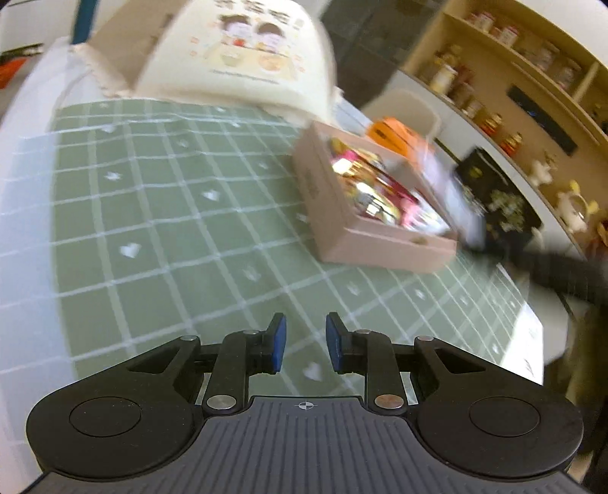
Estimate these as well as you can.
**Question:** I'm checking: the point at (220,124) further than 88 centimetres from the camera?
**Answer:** No

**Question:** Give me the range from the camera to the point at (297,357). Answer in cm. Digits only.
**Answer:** 21.6

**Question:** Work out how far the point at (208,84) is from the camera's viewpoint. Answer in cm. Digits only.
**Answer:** 38.4

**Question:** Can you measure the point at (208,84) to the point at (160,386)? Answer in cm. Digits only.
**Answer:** 45.8

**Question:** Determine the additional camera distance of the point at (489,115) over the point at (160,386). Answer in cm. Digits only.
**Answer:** 112.1

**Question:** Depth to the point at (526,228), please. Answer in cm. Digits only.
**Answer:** 44.7

